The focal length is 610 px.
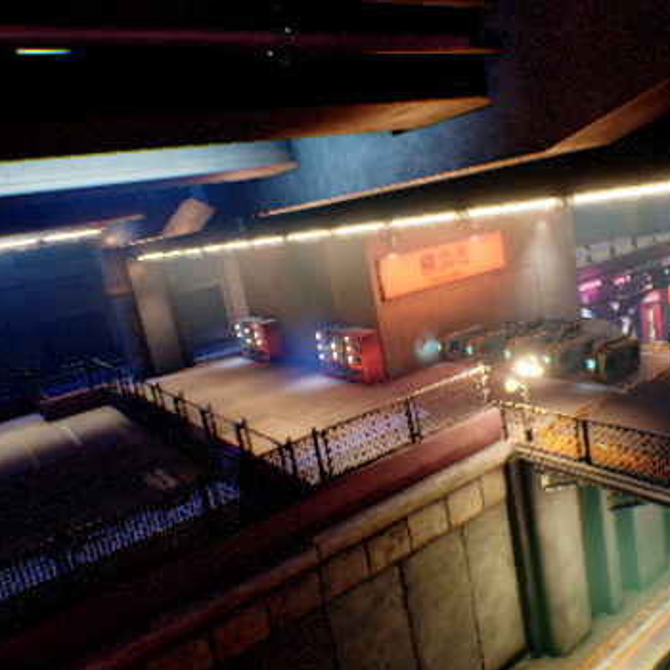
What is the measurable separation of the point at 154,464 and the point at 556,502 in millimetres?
12115

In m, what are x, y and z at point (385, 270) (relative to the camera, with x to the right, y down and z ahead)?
(2.02, -2.42, 23.11)

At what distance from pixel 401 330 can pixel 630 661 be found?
521 inches

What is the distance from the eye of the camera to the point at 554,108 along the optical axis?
7170 mm

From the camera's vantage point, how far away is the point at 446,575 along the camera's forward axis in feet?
48.9

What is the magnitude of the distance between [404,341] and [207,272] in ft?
83.3

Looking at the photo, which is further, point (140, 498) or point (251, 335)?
point (251, 335)

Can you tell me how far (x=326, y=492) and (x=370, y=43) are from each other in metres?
9.25

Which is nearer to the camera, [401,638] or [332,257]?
[401,638]

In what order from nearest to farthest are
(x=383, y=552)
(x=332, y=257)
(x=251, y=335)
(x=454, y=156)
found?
(x=454, y=156) → (x=383, y=552) → (x=332, y=257) → (x=251, y=335)

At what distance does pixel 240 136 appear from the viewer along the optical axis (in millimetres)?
7894

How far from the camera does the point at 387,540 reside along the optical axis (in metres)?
13.8

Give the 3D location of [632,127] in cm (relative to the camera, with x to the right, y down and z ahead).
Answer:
(387, -269, 760)

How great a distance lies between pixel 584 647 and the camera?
1641 centimetres

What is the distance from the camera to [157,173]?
1126 centimetres

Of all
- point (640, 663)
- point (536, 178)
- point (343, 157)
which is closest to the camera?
point (536, 178)

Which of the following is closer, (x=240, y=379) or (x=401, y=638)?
(x=401, y=638)

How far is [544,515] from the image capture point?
1555 centimetres

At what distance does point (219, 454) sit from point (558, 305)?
18883 millimetres

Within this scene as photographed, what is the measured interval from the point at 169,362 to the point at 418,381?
15428mm

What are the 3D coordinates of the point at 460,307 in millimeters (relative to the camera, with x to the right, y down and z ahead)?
(5388, -1165, 25458)

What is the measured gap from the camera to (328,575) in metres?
13.0

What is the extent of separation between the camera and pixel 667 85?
20.3 ft
